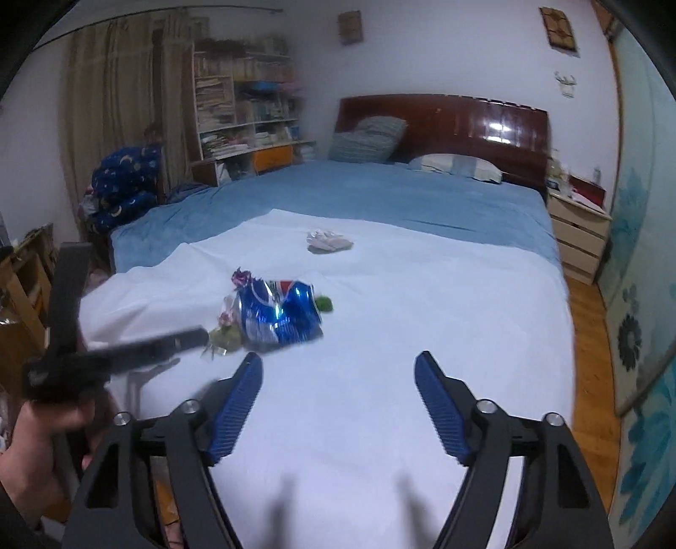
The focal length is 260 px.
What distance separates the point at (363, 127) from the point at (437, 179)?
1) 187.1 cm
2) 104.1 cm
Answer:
2
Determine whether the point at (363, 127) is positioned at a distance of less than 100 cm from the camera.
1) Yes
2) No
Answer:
2
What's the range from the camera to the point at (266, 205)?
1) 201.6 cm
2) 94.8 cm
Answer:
2
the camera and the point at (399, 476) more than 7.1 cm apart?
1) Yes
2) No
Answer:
1
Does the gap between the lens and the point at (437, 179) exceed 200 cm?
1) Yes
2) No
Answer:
2
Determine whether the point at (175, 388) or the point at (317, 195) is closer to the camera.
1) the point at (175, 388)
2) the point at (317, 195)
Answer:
1
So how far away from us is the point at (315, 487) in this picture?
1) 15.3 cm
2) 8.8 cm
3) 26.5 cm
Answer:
1
